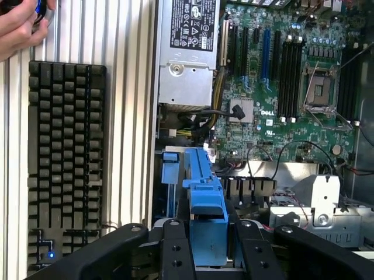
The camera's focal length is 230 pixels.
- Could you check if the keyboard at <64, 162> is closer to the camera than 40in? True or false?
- true
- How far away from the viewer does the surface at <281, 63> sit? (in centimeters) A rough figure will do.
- Approximately 43cm.
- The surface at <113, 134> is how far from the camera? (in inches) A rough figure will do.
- 17in or so.
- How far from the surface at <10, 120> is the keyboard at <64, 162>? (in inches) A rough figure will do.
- Around 5in.
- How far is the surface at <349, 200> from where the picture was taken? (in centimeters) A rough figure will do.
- The depth is 40cm.
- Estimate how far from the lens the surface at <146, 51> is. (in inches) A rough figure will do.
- The camera is 17in from the surface at <146, 51>.
